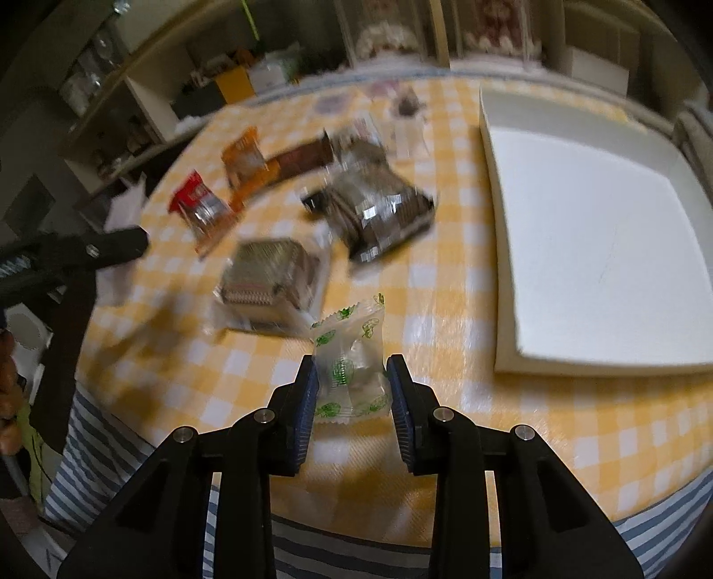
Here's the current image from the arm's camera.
Along the camera's viewing axis, the point at 358,236 is 16.9 cm out.
Along the camera's viewing axis, the point at 406,107 is 25.1 cm out.
Along the camera's viewing axis, the point at 234,281 is 16.2 cm out.
